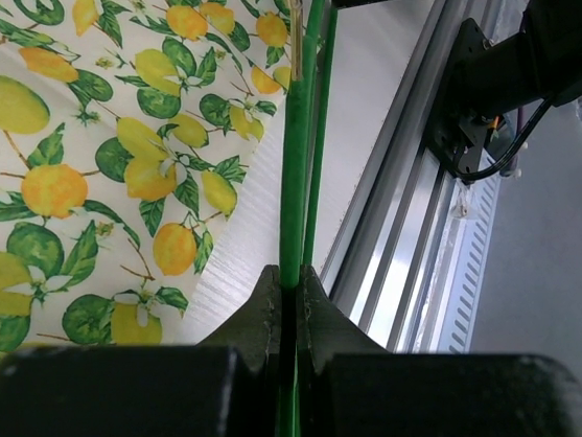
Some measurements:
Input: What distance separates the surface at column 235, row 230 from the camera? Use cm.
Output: Approx. 21.6 centimetres.
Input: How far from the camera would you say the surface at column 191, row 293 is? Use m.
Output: Approx. 0.193 metres.
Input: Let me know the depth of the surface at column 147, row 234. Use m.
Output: Approx. 0.185 metres.
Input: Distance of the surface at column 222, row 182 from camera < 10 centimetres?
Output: Nope.
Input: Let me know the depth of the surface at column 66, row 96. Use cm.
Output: Approx. 17.6 centimetres.
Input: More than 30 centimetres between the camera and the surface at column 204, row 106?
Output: Nope.
